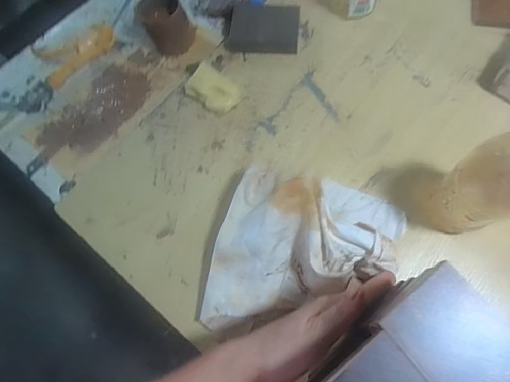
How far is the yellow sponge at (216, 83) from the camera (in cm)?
50.6
